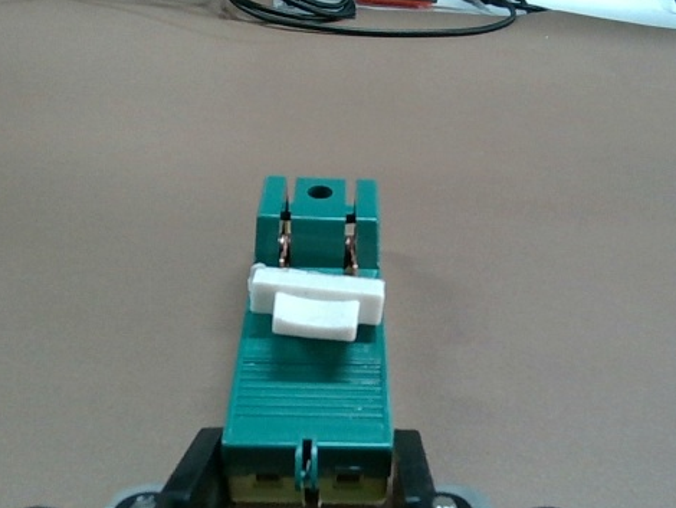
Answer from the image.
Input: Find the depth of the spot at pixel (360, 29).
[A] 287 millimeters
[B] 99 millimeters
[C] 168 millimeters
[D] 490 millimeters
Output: [D]
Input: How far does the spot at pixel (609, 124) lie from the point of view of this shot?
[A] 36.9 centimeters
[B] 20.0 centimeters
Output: [A]
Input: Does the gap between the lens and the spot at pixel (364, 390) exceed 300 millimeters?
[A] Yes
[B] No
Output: [B]
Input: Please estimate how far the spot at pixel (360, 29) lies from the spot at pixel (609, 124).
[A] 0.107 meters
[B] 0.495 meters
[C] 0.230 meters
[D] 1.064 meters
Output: [C]
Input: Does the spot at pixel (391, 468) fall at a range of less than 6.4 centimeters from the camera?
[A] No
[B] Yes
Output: [A]
